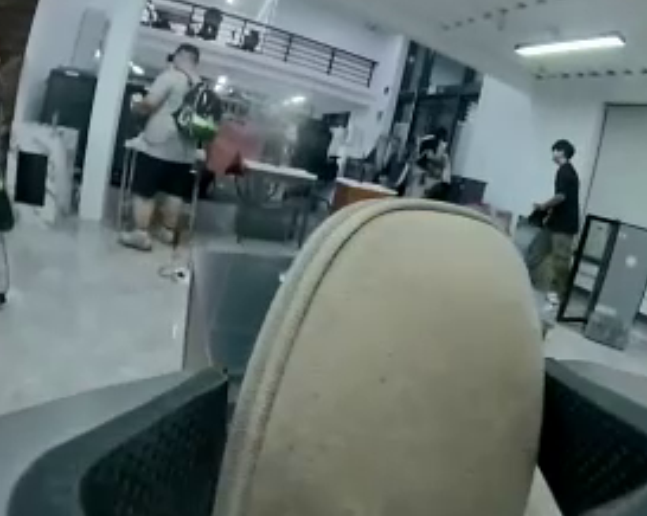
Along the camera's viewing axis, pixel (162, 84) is 100.6 in out.
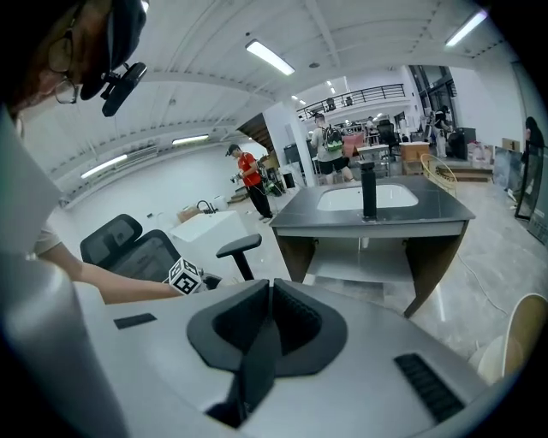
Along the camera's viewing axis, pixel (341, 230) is 16.8 in out.
